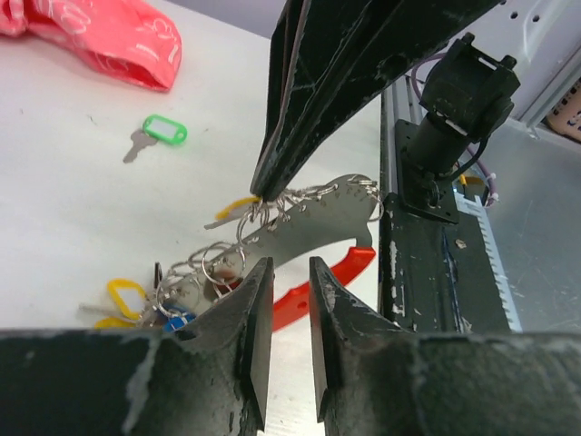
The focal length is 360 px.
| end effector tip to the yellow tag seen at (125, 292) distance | 14.9 cm |
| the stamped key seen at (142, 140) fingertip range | 26.5 cm |
